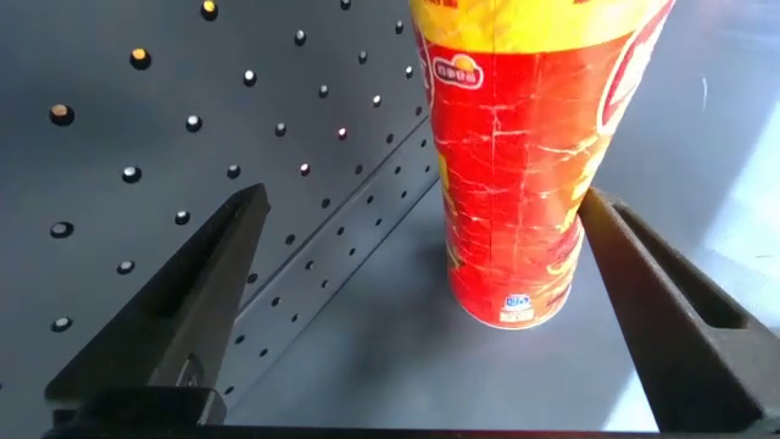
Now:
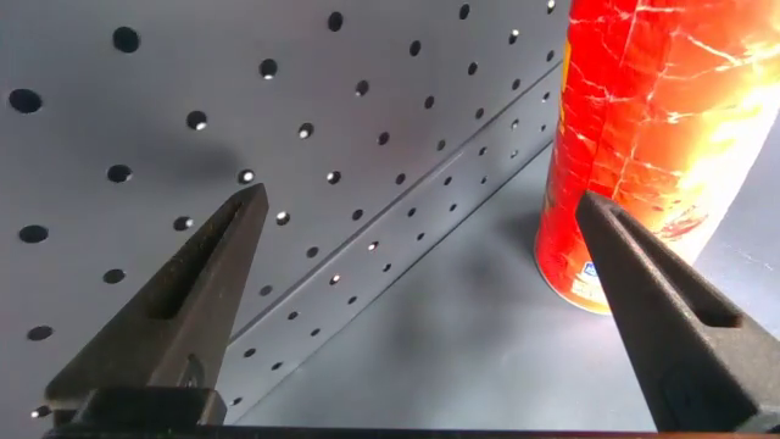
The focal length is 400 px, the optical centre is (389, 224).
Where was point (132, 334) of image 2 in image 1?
on the gripper
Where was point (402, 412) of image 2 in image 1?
[362, 399]
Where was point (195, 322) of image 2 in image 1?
on the gripper
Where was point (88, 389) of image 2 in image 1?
on the gripper
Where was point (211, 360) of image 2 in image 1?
on the gripper
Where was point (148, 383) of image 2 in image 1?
on the gripper
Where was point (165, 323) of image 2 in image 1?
on the gripper
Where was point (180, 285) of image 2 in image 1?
on the gripper
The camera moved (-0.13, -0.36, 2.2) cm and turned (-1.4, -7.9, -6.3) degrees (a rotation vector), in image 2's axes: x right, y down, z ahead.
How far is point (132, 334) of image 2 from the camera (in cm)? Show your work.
Match in image 1: it moves with the camera, so can't triangulate
Depth by eye ≈ 7.4 cm
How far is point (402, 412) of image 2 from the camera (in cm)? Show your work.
Match in image 1: (362, 399)
Lens distortion: small
With the camera's turn undone = (362, 399) rotated by (1.4, 7.9, 6.3) degrees = (399, 386)
Parallax in y = 386 - 412 = -26 px
Pixels from centre = 386 - 224 = 162 px
Depth = (focal length · move down - pixels from centre · move ahead) / parallax = (400 · (-0.36) - 162 · 2.2) / (-26) = (-144 - 356.4) / (-26) = -500.4 / (-26) = 19.2 cm
